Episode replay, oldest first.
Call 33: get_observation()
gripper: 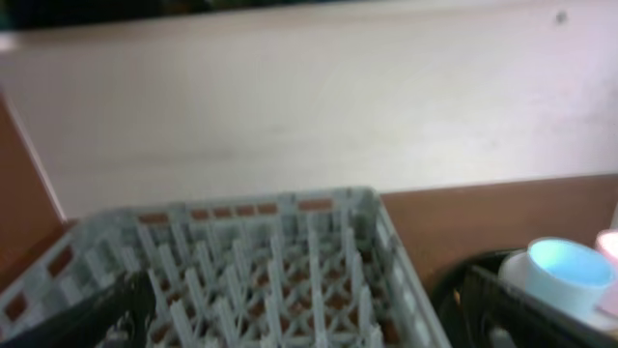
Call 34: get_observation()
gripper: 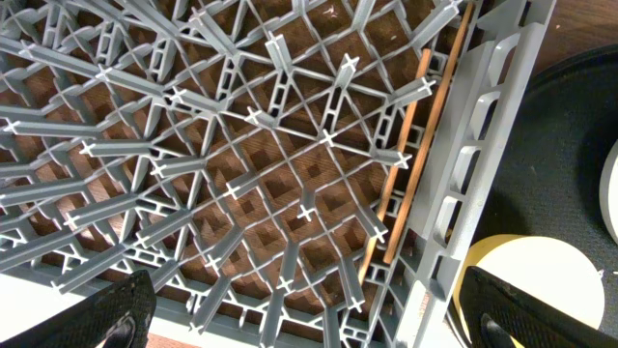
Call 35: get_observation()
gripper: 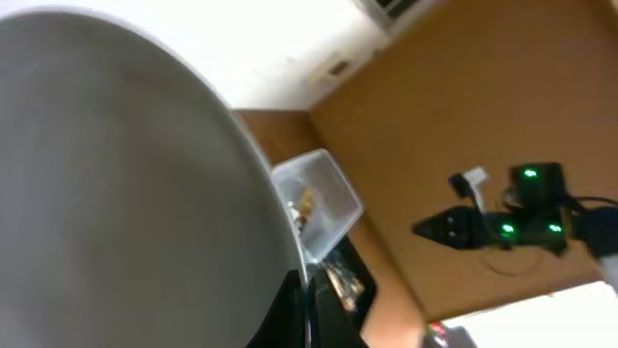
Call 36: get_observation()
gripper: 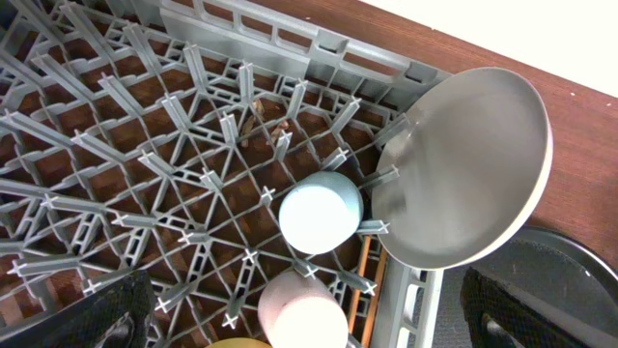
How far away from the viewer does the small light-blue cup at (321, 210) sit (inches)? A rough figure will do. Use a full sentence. The distance between the lens and the small light-blue cup at (321, 210) is 10 in.
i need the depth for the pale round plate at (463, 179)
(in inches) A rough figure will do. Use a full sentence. Measured from the camera, the pale round plate at (463, 179) is 11 in away.
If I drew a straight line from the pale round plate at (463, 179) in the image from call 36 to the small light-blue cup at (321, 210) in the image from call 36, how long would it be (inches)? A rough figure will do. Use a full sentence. The segment joining the pale round plate at (463, 179) in the image from call 36 and the small light-blue cup at (321, 210) in the image from call 36 has a length of 5 in.
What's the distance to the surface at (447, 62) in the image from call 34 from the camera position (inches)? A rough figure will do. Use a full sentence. Judging by eye, the surface at (447, 62) in the image from call 34 is 11 in from the camera.
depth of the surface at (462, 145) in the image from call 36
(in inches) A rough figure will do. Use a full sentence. The distance from the camera to the surface at (462, 145) in the image from call 36 is 11 in.
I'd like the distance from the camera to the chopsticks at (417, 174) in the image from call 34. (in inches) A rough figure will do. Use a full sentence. Along the camera's viewing axis, the chopsticks at (417, 174) in the image from call 34 is 11 in out.
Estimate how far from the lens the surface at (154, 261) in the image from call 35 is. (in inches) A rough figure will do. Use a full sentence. The estimated depth of the surface at (154, 261) in the image from call 35 from the camera is 6 in.
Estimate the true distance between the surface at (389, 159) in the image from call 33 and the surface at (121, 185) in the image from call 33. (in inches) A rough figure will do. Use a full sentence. Between the surface at (389, 159) in the image from call 33 and the surface at (121, 185) in the image from call 33, the distance is 23 in.
